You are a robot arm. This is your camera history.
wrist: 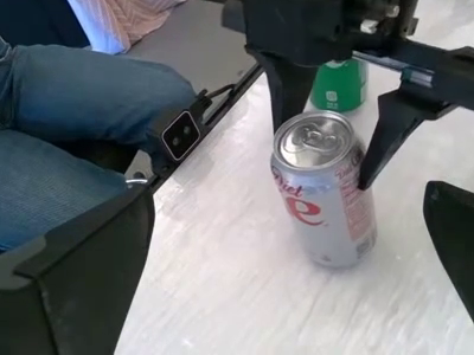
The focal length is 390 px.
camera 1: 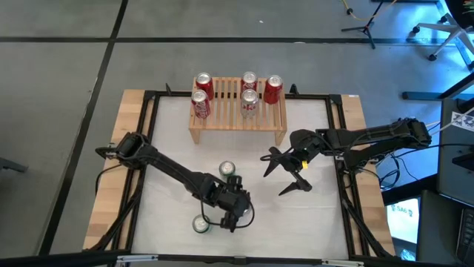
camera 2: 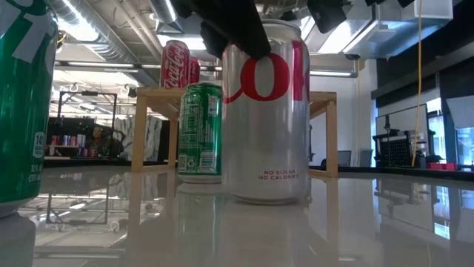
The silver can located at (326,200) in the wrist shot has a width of 4.9 centimeters.
